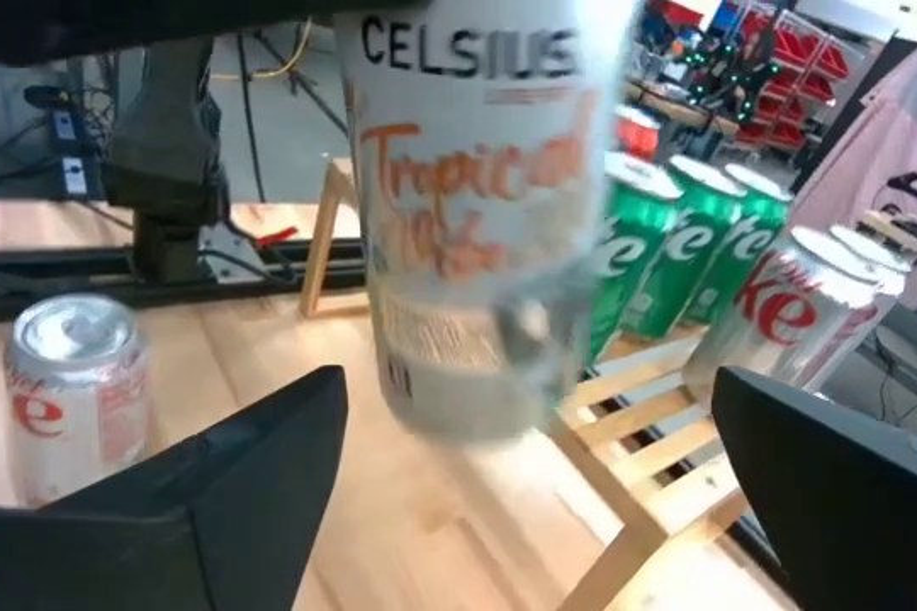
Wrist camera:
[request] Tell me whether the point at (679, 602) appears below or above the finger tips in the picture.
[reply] In the picture, the point at (679, 602) is below the finger tips.
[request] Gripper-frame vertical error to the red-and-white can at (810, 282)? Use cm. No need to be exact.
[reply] Move the gripper 4cm down.
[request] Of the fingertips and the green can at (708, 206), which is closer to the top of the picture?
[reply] The green can at (708, 206) is closer to the top edge than the fingertips.
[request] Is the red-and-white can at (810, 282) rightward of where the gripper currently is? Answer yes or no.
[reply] yes
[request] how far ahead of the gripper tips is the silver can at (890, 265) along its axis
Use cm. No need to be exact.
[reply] Roughly 23cm ahead of the tips.
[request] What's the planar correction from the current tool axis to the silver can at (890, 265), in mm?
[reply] Move 239mm right and 44mm down.
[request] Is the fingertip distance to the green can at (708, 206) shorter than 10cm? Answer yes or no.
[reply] no
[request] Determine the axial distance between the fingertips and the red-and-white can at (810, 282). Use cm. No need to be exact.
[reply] That'd be 19cm.
